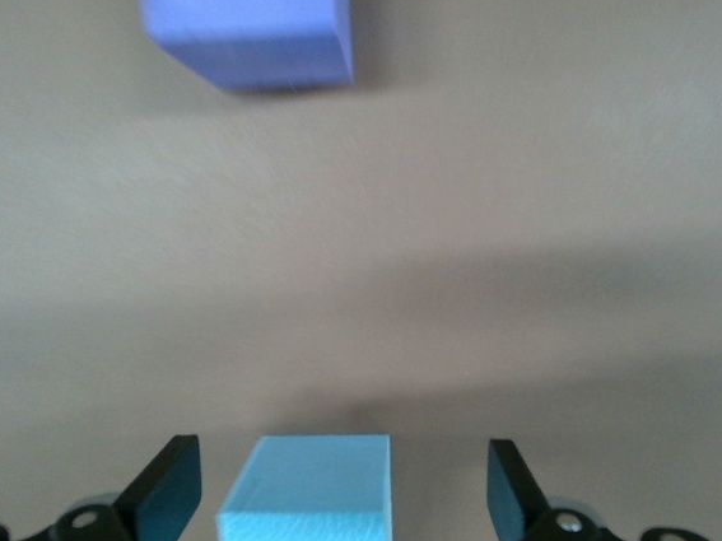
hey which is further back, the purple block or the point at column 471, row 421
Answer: The point at column 471, row 421.
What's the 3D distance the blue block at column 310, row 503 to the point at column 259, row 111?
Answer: Approximately 15.8 centimetres.
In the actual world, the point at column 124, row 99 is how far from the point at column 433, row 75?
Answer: Approximately 13.5 centimetres.
